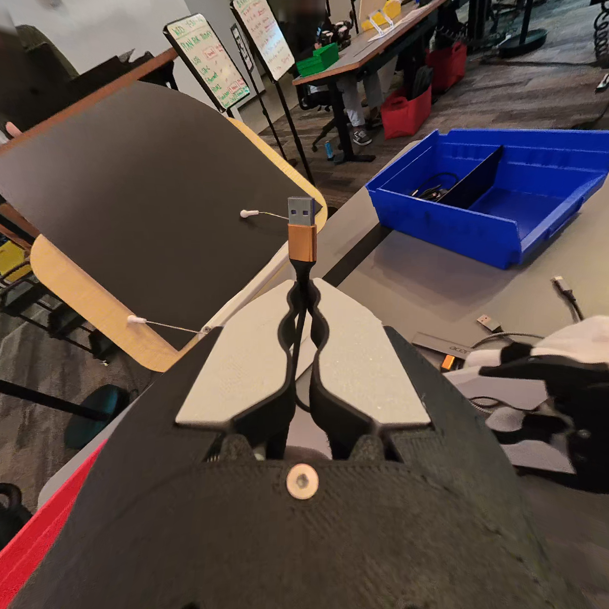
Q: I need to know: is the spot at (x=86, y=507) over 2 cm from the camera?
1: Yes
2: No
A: 1
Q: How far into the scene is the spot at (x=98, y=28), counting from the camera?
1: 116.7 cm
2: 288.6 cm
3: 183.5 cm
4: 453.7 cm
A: 2
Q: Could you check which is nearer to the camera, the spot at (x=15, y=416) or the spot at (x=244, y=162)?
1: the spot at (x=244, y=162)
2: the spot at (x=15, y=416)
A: 1
